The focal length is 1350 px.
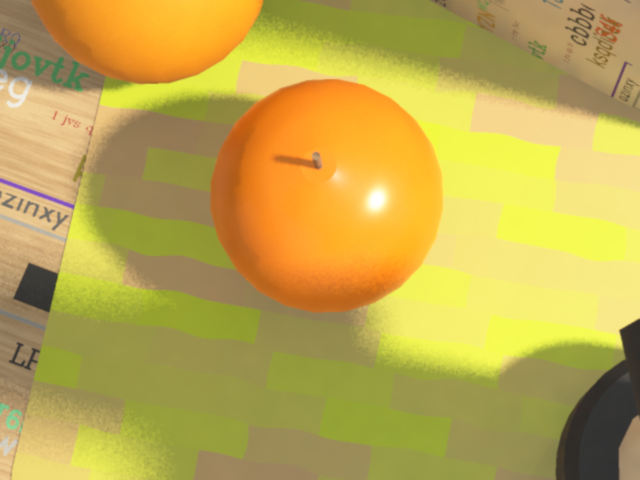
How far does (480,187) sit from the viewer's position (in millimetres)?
465

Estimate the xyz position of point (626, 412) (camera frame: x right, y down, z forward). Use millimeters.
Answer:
(93, 52, 409)

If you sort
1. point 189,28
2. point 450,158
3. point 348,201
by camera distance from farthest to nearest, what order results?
point 450,158, point 189,28, point 348,201

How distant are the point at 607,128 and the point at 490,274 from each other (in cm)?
6.6

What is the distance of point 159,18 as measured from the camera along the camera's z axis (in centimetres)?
42.2

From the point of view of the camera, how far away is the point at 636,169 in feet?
1.517

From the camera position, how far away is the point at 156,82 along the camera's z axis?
454 mm

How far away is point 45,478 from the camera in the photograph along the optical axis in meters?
0.453

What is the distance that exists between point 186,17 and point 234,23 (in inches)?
0.78

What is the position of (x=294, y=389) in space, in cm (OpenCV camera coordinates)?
(-0.9, 5.0, 45.4)

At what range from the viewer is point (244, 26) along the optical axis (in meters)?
0.445

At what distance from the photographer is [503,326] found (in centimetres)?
45.3

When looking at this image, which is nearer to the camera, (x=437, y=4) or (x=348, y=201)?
(x=348, y=201)

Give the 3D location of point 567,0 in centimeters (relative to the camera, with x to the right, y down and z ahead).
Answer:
(7.7, -7.4, 41.8)

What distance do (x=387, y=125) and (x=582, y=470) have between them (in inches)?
4.70

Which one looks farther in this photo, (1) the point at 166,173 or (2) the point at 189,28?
(1) the point at 166,173

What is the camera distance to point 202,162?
0.475 metres

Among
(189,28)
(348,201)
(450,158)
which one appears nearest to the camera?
(348,201)

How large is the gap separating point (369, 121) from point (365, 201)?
0.026 m

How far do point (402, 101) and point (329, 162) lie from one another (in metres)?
0.083

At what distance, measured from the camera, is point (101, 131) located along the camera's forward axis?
1.576 ft

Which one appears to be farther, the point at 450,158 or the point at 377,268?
the point at 450,158

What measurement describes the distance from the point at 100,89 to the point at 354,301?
0.133 meters
